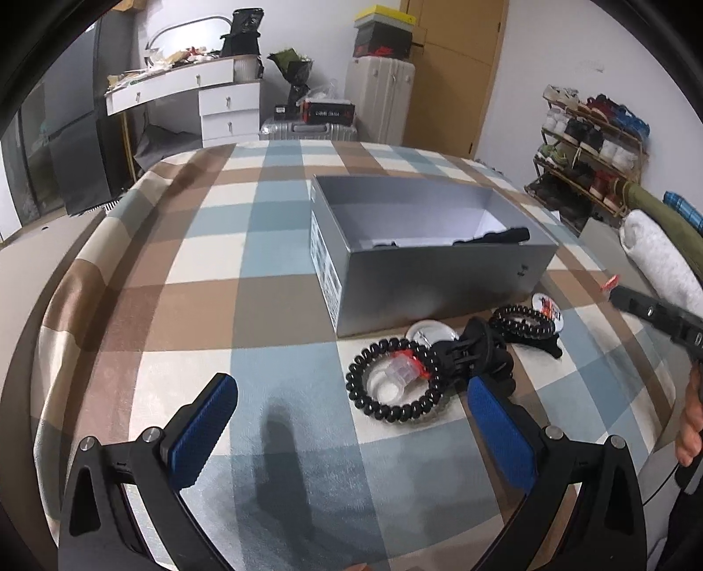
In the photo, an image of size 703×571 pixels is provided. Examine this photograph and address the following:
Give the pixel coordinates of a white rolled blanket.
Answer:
(659, 259)

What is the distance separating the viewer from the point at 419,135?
1.803m

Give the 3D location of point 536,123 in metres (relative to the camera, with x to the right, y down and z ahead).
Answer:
(1.330, -1.270, 1.287)

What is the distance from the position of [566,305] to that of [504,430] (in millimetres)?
235

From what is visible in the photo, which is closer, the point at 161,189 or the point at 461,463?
the point at 461,463

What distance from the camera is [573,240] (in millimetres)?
360

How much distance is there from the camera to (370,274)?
0.137 m

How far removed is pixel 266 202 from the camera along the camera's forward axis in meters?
0.276

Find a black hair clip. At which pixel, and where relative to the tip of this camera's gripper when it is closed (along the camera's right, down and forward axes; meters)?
[479,352], offset (0.069, -0.007, 0.002)

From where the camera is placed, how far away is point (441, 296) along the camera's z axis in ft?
0.538

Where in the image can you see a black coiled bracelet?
(396,387)

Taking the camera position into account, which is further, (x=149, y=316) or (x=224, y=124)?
(x=224, y=124)

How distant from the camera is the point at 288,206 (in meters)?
0.275

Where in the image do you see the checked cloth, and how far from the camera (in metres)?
[211,272], 0.191 metres

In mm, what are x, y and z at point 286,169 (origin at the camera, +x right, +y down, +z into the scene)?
(-95, -190, 355)

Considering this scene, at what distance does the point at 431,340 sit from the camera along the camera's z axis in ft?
0.558

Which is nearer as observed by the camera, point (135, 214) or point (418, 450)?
point (418, 450)

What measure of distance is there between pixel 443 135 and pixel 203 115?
1.779m

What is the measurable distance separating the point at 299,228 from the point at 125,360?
188 mm

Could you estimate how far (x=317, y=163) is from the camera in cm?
38.8

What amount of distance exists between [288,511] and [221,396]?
62 mm
